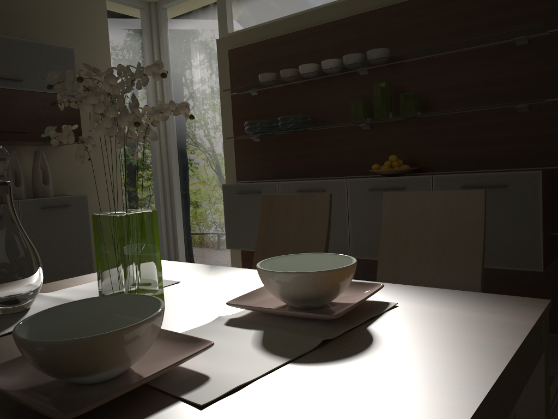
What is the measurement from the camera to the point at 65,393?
733 mm

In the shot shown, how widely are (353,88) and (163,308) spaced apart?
319 centimetres

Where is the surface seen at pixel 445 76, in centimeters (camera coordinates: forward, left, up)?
(327, -113, 90)

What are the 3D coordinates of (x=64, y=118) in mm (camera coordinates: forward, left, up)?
(3977, 1764, 747)

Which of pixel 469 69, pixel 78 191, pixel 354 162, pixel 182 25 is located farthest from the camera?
pixel 182 25

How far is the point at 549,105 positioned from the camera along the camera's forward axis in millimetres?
2916

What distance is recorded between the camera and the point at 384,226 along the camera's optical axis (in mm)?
1762

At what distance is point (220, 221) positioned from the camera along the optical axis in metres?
4.94

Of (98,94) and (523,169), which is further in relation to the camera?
(523,169)

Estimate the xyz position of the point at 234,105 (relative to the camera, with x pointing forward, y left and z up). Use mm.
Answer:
(4458, 410, 958)

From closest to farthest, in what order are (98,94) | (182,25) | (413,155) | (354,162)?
1. (98,94)
2. (413,155)
3. (354,162)
4. (182,25)

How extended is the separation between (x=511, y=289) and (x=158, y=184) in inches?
143

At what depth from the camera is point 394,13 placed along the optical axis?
345cm

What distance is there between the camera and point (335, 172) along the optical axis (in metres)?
3.87

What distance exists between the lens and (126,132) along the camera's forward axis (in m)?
1.17

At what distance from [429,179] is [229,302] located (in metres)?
2.28

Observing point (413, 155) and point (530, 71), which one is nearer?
point (530, 71)

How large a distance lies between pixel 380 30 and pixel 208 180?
2297mm

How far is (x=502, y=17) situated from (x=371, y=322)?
275 cm

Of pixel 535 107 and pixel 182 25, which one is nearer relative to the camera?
pixel 535 107

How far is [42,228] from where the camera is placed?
3.84m

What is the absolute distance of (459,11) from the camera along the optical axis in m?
3.18

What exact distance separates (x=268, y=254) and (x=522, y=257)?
1.62 m
